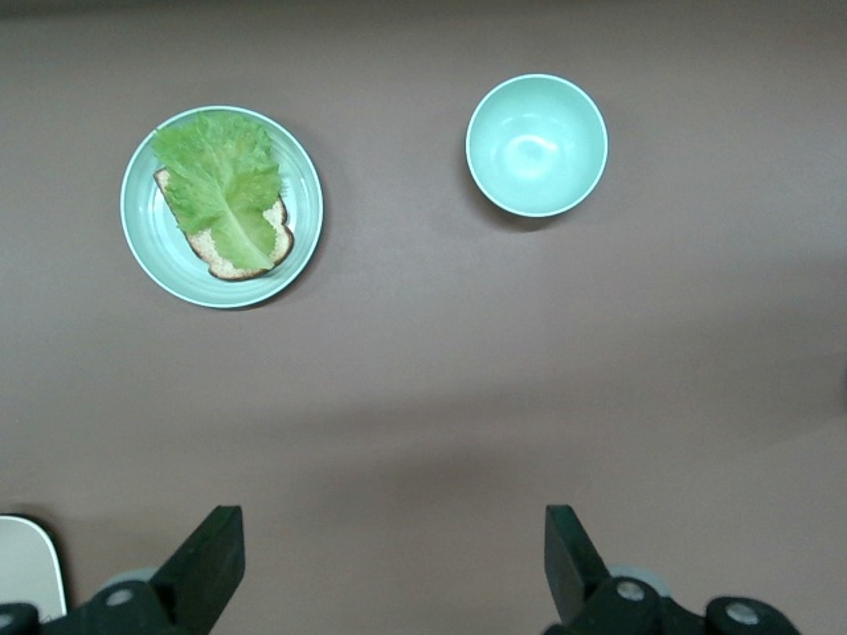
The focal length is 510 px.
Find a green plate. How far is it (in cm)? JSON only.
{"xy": [160, 248], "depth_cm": 51.8}
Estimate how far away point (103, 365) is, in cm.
53.5
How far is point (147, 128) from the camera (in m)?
0.53
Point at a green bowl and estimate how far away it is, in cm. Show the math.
Position in the image: (536, 144)
Edges: (536, 74), (536, 216)
Size in pixels = 216 - 74 = 142 px
Real size ~ 13.2 cm
Depth = focal length * real size / size in pixels = 510 * 13.2 / 142 = 47.4 cm
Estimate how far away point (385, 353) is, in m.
0.54
